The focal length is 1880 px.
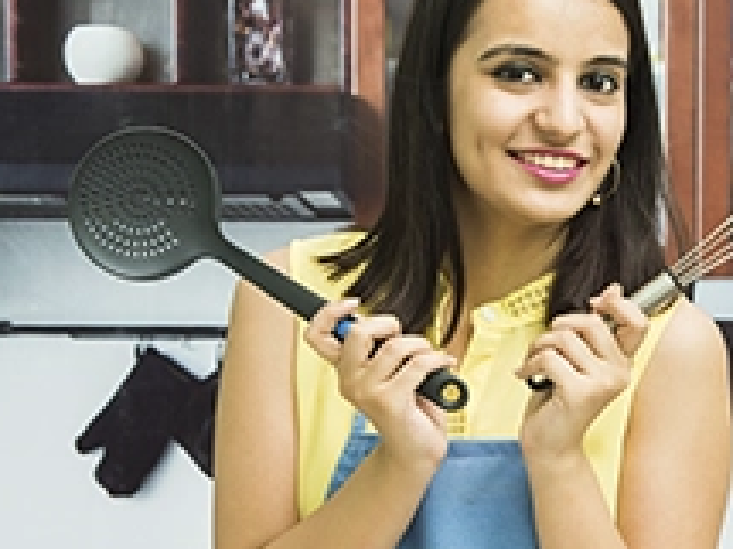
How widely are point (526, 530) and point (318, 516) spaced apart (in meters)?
0.17

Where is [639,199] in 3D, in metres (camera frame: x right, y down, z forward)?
(0.23, -0.06, 1.57)

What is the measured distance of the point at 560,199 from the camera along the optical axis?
4.96 feet

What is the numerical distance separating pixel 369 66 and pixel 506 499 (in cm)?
126

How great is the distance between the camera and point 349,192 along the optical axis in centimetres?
260

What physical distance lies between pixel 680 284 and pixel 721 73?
1.21 meters

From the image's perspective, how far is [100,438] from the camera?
2.81m

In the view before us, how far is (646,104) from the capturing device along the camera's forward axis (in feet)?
5.03

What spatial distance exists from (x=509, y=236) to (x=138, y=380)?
4.30 feet

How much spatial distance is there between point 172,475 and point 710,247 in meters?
0.87

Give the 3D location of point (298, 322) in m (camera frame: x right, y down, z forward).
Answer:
(-0.05, 0.04, 1.48)

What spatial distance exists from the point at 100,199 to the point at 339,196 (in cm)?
91

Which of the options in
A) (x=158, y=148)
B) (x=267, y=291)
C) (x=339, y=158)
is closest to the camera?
(x=267, y=291)

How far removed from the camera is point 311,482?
150 centimetres

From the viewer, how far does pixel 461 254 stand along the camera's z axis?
160 cm

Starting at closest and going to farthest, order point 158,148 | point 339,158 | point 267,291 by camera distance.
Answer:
point 267,291, point 158,148, point 339,158

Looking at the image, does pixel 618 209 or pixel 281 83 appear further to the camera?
pixel 281 83

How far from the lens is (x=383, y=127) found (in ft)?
8.59

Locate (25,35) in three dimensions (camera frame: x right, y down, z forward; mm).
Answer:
(-470, -328, 2658)

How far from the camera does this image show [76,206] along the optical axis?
1.69 metres

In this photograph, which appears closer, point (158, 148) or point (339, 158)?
point (158, 148)

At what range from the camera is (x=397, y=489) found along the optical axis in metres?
1.39
